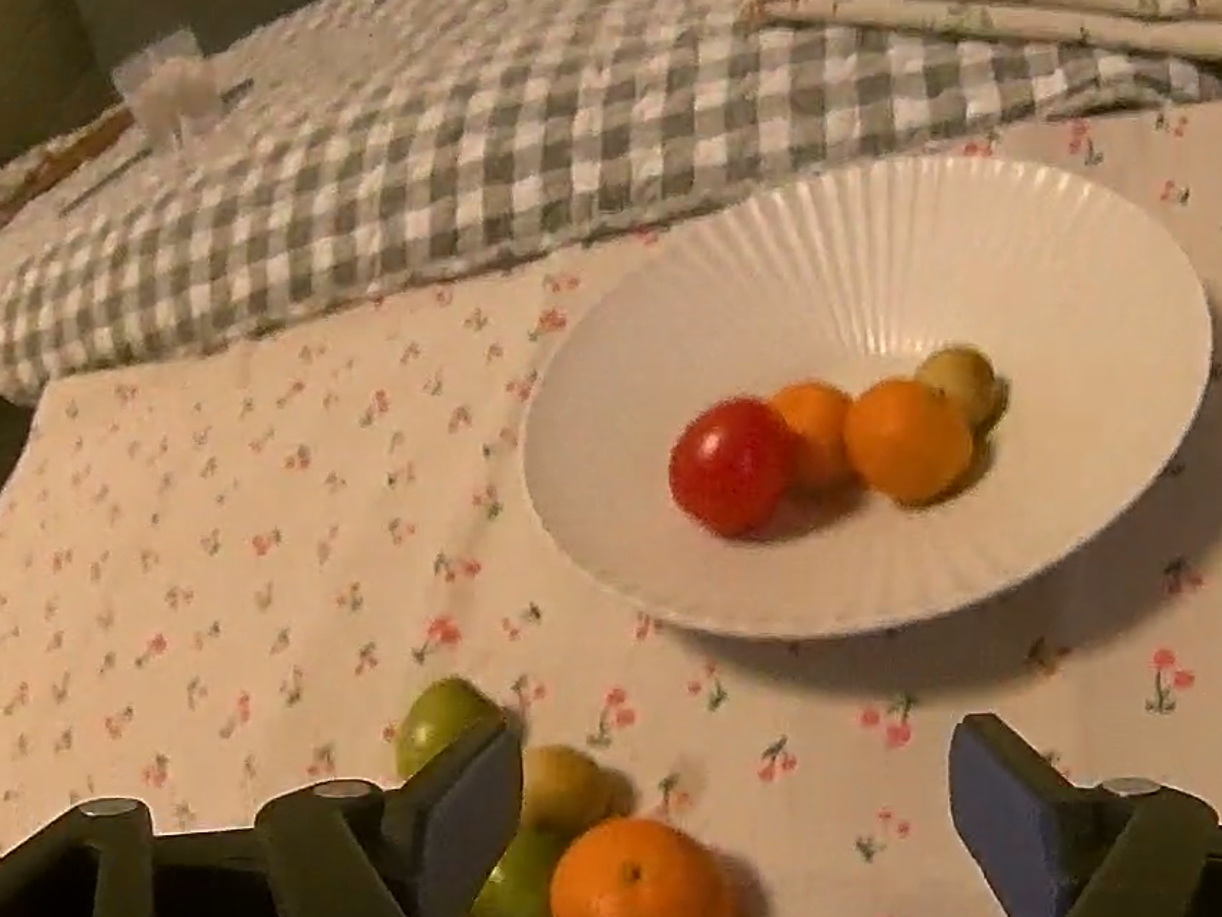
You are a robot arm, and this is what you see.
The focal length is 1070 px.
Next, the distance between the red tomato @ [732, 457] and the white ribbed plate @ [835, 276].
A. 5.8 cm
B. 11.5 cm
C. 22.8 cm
B
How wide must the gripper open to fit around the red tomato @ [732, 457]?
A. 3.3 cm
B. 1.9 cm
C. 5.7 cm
A
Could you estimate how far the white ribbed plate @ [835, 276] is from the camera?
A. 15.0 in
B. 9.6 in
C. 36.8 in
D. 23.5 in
A
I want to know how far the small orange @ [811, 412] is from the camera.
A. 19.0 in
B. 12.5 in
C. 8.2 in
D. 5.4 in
B
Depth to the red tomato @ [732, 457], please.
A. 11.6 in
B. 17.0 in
A
